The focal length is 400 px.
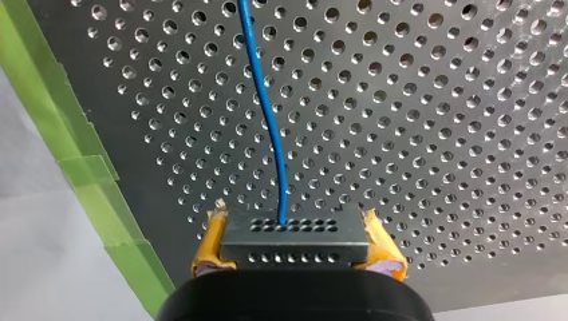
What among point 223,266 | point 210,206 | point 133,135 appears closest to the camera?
point 223,266

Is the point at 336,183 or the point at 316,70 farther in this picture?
the point at 336,183

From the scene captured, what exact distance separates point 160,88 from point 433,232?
0.245m

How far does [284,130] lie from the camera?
11.73 inches

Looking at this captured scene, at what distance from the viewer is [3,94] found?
28.9 centimetres

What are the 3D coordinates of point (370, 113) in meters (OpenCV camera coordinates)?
(0.060, -0.042, 0.285)

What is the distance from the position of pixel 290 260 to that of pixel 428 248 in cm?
27.2

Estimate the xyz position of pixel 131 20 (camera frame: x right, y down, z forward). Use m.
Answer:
(-0.097, -0.096, 0.256)

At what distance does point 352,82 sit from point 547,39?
121 millimetres

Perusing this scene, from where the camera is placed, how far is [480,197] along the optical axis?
0.319 m

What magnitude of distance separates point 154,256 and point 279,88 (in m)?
0.200

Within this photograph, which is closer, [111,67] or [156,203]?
[111,67]

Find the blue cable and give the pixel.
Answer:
(267, 114)

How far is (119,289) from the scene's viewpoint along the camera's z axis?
1.317 ft

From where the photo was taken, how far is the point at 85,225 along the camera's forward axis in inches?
13.97

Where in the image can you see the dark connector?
(295, 234)

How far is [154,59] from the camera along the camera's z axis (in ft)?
0.887

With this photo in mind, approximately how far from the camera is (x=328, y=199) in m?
0.327

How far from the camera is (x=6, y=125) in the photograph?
30.4 centimetres
